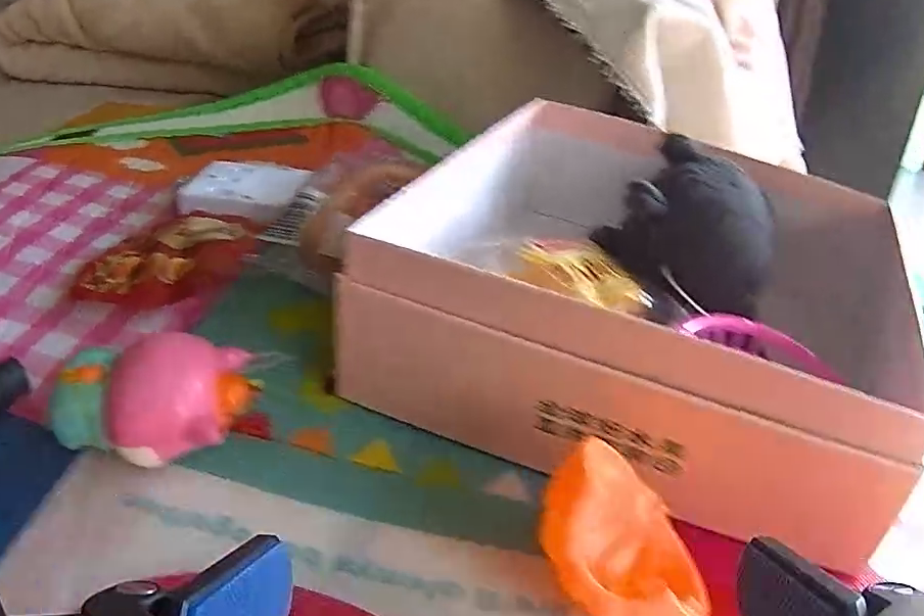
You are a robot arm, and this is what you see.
In standard image coordinates, is the x value of the black plush toy greater than half the image width?
yes
In which direction, right or left, would the black plush toy travel across the frame if it were brought toward the middle?
left
